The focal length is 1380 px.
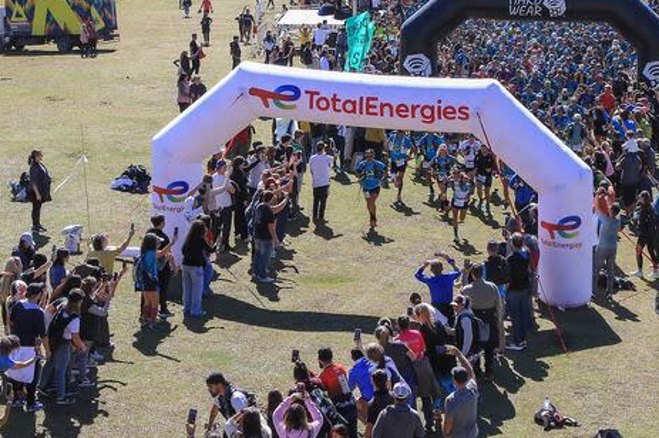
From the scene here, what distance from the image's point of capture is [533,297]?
16.9 m

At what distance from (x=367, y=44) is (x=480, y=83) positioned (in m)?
14.8

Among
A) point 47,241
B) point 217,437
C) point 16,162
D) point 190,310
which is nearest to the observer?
point 217,437

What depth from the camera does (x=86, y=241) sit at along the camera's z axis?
814 inches

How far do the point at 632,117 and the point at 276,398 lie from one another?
15369mm

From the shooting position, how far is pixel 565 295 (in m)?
17.4

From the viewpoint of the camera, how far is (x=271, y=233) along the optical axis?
18503mm

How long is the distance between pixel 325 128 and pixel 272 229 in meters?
6.42

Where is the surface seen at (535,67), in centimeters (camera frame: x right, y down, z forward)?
(450, -331, 3008)

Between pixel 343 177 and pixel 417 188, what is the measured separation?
1.62m

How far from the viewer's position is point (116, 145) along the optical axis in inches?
1067

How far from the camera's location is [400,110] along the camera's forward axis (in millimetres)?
17263

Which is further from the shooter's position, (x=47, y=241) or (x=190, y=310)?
(x=47, y=241)

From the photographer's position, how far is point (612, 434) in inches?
499

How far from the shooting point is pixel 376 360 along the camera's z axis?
11826 mm

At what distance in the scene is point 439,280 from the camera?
14.9m

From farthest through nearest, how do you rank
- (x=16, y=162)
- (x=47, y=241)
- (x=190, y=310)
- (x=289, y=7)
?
(x=289, y=7) > (x=16, y=162) > (x=47, y=241) > (x=190, y=310)

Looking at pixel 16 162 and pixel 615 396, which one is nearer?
pixel 615 396

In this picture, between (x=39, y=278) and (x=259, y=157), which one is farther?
(x=259, y=157)

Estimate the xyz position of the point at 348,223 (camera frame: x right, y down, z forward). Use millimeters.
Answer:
(291, 78, 21715)

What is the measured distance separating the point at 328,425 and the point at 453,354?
1.73 m

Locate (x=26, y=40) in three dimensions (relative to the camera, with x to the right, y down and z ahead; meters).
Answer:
(-8.89, -5.24, 40.30)

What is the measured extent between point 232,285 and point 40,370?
188 inches
